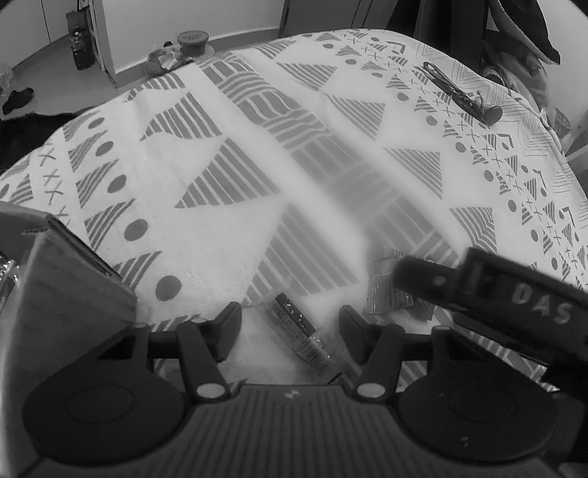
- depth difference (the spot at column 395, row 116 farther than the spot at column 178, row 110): 4.0 centimeters
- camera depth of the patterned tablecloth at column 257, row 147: 21.2 centimeters
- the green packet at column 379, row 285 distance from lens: 17.3 centimeters
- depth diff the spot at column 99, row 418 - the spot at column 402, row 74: -27.0 centimeters
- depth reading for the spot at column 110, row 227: 15.9 centimeters
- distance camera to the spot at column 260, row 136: 21.8 centimeters
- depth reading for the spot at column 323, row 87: 26.1 centimeters
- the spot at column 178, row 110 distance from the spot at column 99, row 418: 25.2 centimeters
